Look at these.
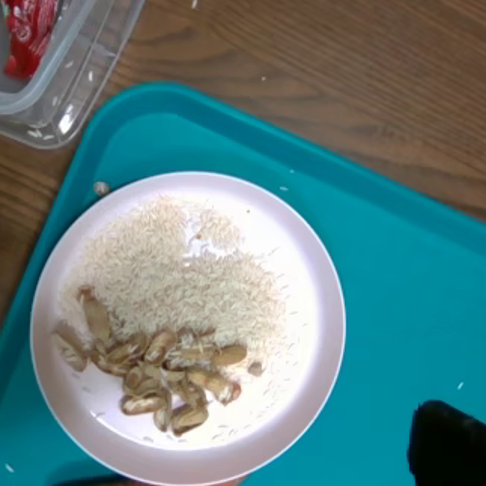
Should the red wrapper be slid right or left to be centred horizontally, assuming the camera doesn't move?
right
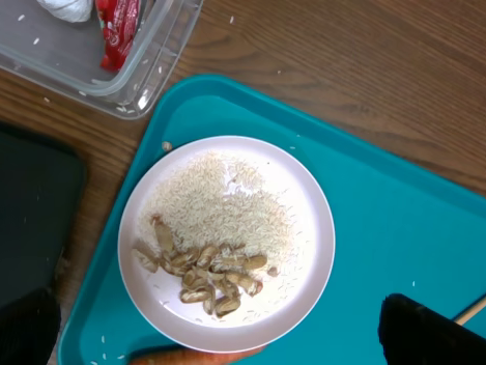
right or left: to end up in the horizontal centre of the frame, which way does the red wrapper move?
right
